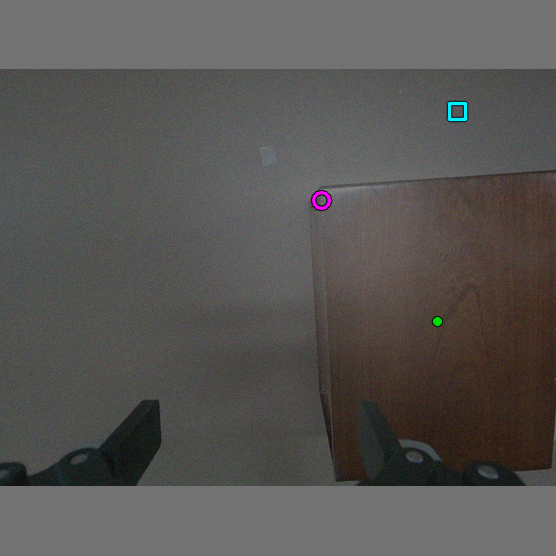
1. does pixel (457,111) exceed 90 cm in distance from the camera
no
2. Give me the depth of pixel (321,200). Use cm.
34.8 cm
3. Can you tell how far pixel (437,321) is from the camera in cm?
36.6 cm
